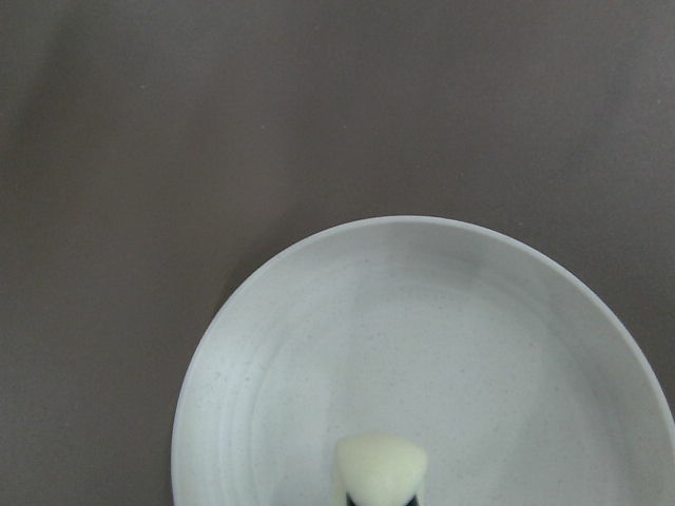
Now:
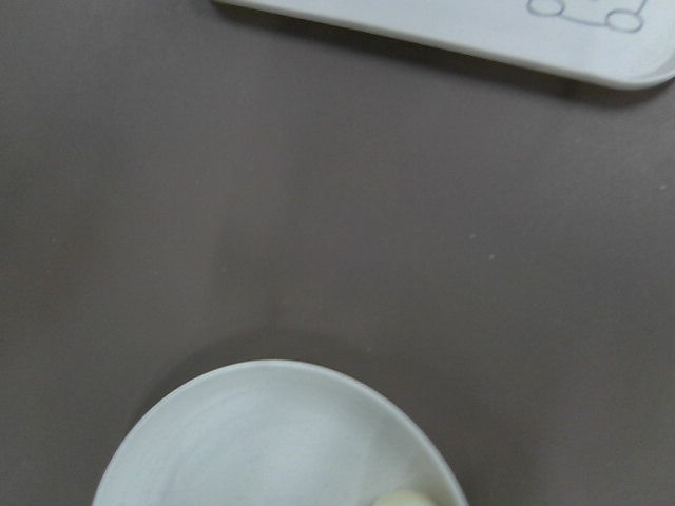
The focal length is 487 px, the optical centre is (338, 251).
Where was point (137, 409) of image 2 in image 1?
[231, 279]
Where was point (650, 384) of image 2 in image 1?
out of view
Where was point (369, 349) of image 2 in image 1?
[518, 225]
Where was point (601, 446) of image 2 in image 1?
out of view
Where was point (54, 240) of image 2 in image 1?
[140, 88]
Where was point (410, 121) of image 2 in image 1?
out of view
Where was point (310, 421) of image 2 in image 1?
[443, 301]
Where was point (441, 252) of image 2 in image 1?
[616, 118]
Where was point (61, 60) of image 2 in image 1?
out of view
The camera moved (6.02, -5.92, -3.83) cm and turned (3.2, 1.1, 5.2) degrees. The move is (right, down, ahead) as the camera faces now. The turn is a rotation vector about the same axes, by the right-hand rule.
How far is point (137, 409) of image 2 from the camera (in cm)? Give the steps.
In image 1: (231, 279)
Lens distortion: small
Without the rotation = (231, 279) rotated by (-3.2, -1.1, -5.2) degrees = (225, 317)
Disparity in y = 317 - 409 = -92 px
Pixels from centre = 317 - 251 = 66 px
Depth = (focal length * move down - pixels from centre * move ahead) / disparity = (487 * (-5.92) - 66 * (-3.83)) / (-92) = (-2883.04 - (-252.78)) / (-92) = -2630.26 / (-92) = 28.6 cm
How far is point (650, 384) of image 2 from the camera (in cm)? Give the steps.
In image 1: out of view, so can't triangulate
Estimated depth: about 23.2 cm
